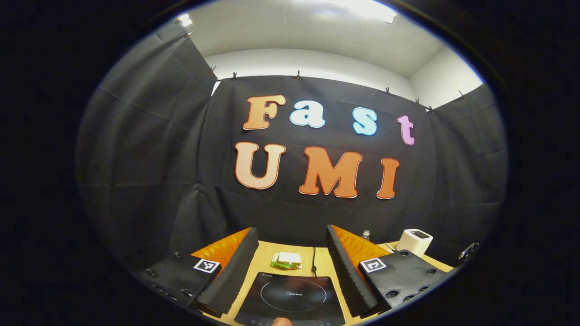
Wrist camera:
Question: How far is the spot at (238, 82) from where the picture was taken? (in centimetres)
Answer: 103.3 cm

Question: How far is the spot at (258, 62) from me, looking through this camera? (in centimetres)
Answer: 104.9 cm

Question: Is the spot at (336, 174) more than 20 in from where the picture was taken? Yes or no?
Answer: yes

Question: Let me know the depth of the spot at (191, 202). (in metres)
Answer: 0.794 m

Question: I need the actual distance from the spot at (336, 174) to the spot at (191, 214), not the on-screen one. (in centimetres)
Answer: 100.1 cm

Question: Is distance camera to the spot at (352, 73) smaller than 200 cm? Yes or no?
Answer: yes

